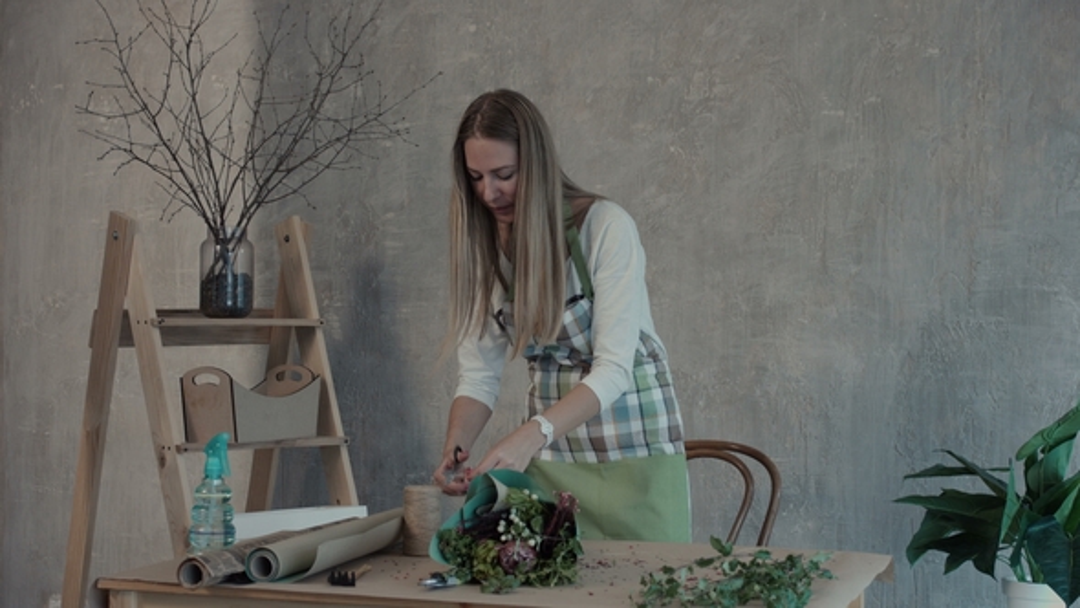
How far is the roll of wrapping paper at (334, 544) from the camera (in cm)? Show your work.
Edge pixels: (246, 572), (402, 523)
True size ≈ 23.8 cm
Size in pixels = √((402 - 246)² + (572 - 523)²) = 164 px
Focal length ≈ 1290 px
Distance from the camera = focal length × true size / size in pixels = 1290 × 23.8 / 164 = 187.2 cm
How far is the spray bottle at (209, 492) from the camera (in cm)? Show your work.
Edge pixels: (217, 433), (217, 549)
True size ≈ 18.4 cm
Size in pixels = 549 - 433 = 116 px
Distance from the camera = focal length × true size / size in pixels = 1290 × 18.4 / 116 = 204.6 cm
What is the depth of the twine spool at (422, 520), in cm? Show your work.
Edge pixels: (422, 484), (421, 556)
True size ≈ 11.7 cm
Size in pixels = √((422 - 421)² + (556 - 484)²) = 72 px
Distance from the camera = focal length × true size / size in pixels = 1290 × 11.7 / 72 = 209.6 cm
